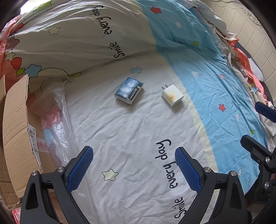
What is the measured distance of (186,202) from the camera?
0.17 metres

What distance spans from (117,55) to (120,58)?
0.03 meters

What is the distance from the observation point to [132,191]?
0.18 meters

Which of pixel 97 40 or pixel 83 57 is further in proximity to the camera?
pixel 83 57

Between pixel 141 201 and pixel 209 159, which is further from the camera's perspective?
pixel 209 159

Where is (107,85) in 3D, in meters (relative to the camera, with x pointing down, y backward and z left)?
(-0.089, -0.276, 0.073)

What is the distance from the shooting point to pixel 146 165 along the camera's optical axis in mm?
206

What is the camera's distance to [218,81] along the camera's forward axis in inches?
11.45

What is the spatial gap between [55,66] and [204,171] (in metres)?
0.39

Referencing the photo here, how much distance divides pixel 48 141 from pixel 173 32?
0.52m

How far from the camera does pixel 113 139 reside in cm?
22.6

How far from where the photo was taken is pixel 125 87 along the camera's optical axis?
24.8 cm

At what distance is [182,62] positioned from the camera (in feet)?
1.03

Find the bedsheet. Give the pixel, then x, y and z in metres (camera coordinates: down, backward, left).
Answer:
[131,131], at (0.029, -0.233, 0.006)

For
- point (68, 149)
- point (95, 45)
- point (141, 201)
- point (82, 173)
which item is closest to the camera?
point (82, 173)

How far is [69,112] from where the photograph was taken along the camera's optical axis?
0.816 ft

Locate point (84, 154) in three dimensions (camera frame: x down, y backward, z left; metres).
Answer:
(0.036, -0.093, 0.049)

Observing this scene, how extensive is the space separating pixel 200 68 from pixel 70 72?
0.45 meters
